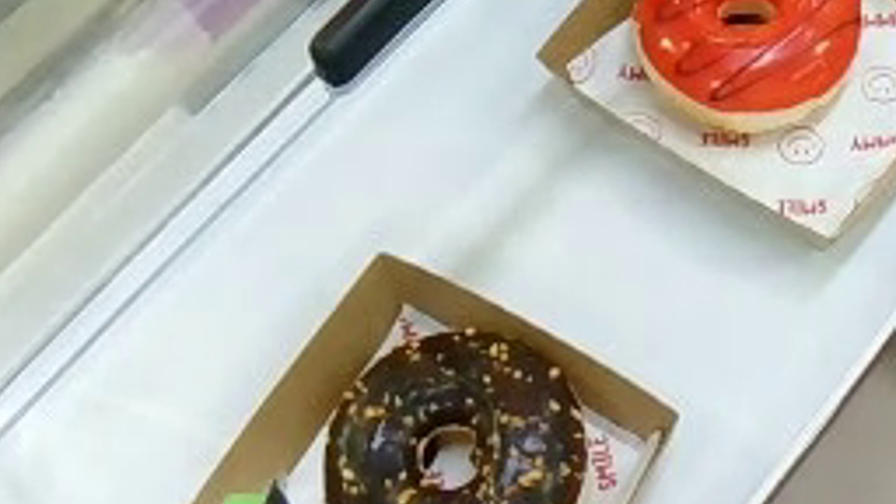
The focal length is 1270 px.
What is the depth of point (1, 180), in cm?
33.0
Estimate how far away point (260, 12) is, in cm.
33.9
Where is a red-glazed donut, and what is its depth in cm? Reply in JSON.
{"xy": [750, 15], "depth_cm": 51.2}
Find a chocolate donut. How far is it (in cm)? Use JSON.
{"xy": [481, 386], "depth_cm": 42.2}
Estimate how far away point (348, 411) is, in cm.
43.1
